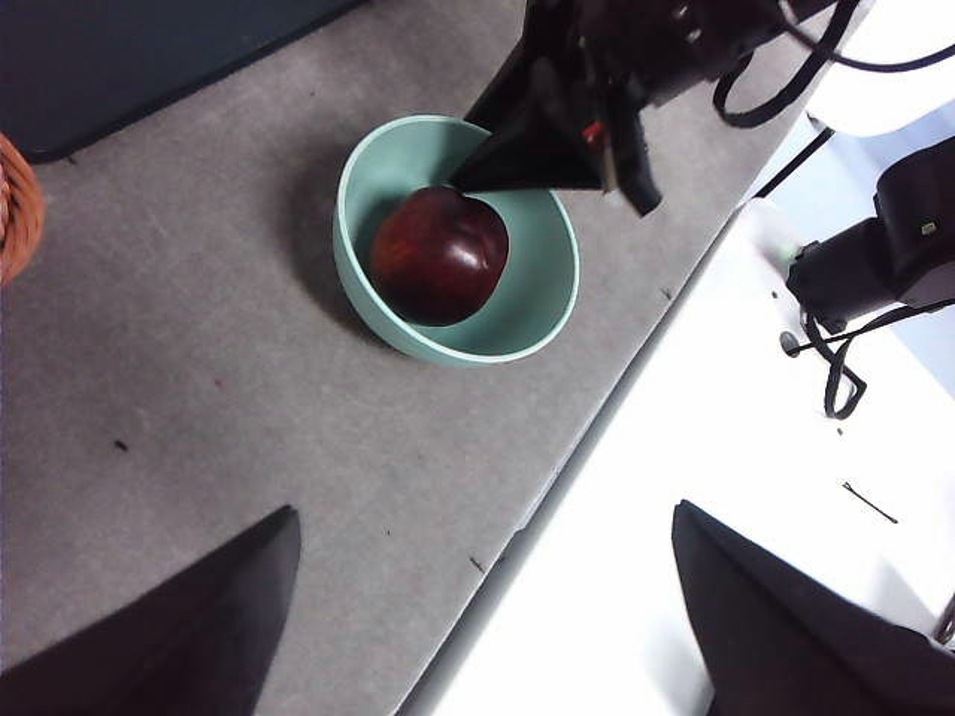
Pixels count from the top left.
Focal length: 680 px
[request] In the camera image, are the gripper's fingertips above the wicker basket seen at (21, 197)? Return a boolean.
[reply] False.
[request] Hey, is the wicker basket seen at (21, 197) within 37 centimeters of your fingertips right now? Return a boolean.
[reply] true
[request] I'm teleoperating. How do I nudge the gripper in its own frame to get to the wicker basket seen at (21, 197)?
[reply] You'd move 14.7 centimeters to the left, 4.4 centimeters up and 11.1 centimeters forward.
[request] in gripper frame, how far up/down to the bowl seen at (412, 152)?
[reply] The gripper's vertical error to the bowl seen at (412, 152), expressed in its own frame, is 5.0 centimeters up.
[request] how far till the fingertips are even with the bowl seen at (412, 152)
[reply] 23.8 centimeters more.
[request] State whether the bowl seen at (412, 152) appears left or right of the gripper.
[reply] From what I can see, left.
